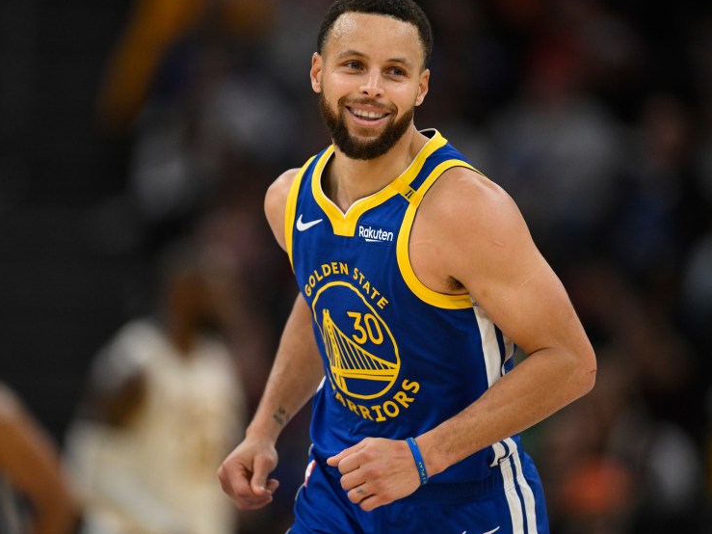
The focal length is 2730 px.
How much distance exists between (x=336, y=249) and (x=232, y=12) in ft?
56.3

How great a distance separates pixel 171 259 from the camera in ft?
73.0

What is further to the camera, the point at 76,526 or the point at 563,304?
the point at 76,526

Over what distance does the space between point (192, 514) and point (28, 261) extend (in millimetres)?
9762

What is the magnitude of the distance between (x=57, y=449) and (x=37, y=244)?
3109mm

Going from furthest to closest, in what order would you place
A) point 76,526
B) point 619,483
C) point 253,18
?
point 253,18 > point 619,483 > point 76,526

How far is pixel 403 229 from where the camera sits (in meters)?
8.27

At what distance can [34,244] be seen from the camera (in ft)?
86.4

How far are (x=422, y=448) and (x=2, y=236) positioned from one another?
1897 centimetres

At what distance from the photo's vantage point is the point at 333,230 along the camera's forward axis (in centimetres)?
865

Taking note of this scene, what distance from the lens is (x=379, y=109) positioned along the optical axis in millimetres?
8327

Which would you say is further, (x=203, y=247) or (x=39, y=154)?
(x=39, y=154)

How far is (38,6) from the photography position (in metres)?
28.0

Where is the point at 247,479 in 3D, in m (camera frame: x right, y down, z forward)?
(-0.36, 0.70, 9.06)

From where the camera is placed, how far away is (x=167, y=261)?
22600 millimetres

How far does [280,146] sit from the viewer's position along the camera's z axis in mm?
24048

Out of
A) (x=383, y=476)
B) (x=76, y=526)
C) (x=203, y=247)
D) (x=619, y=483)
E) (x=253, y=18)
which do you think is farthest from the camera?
(x=253, y=18)

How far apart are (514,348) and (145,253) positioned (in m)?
15.8

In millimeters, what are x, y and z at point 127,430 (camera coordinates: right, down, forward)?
(-1367, 978, 16350)

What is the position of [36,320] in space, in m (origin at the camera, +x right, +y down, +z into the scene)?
(-3.00, 0.50, 25.61)

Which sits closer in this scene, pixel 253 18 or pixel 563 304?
pixel 563 304

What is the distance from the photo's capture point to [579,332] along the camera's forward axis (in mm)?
7982

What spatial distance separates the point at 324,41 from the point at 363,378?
107cm
